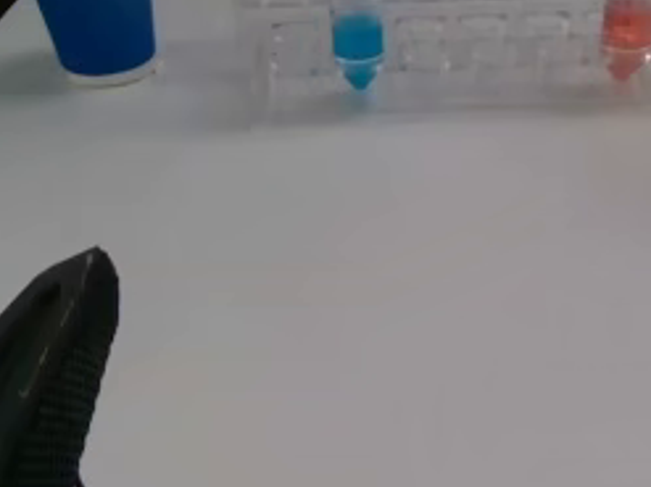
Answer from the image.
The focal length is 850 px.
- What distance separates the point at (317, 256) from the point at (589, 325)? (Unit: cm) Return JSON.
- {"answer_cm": 12.1}
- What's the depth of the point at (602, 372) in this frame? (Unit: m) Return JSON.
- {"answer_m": 0.312}
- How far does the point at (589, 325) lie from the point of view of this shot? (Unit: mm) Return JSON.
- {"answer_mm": 334}
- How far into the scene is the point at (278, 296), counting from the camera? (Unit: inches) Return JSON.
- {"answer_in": 14.2}
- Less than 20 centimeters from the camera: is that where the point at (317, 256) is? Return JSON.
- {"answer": false}
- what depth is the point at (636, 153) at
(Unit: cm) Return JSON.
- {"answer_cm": 43.4}
